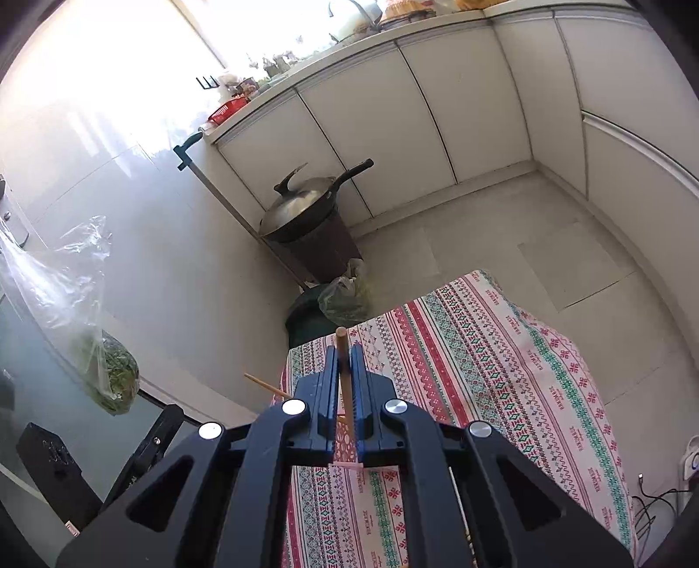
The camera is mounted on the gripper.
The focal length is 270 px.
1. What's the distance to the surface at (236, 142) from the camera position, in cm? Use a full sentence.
Relative to the camera, the surface at (236, 142) sits at a depth of 90.1 centimeters.
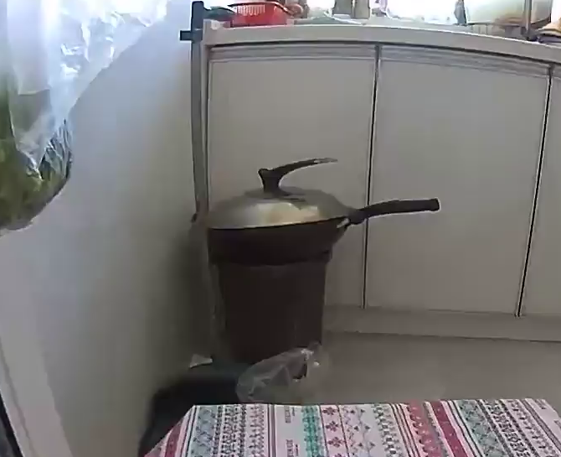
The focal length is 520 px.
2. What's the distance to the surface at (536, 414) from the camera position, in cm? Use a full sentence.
Relative to the camera, the surface at (536, 414) sits at a depth of 53.1 centimeters.
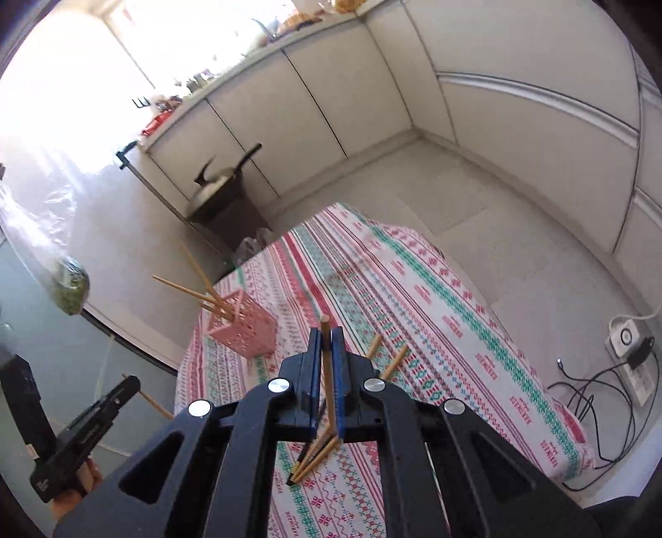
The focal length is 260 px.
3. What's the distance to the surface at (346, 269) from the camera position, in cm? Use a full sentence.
Relative to the camera, the surface at (346, 269) sits at a depth of 45.2 centimeters.
